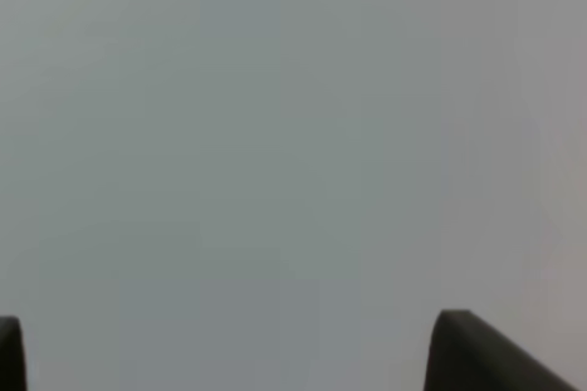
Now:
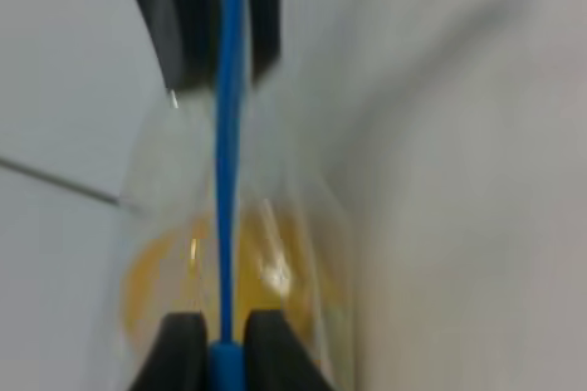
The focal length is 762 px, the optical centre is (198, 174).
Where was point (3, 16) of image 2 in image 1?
out of view
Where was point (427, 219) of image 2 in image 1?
out of view
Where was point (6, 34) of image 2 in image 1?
out of view
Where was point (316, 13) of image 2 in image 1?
out of view
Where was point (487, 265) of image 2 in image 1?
out of view
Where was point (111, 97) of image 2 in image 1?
out of view
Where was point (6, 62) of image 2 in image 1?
out of view
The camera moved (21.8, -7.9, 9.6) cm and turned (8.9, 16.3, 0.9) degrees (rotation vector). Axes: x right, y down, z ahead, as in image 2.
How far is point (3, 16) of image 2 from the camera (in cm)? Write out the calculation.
Same point in image 1: out of view, so can't triangulate
Depth ≈ 51.3 cm
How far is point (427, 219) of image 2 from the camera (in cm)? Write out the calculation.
Same point in image 1: out of view, so can't triangulate
Depth ≈ 26.6 cm
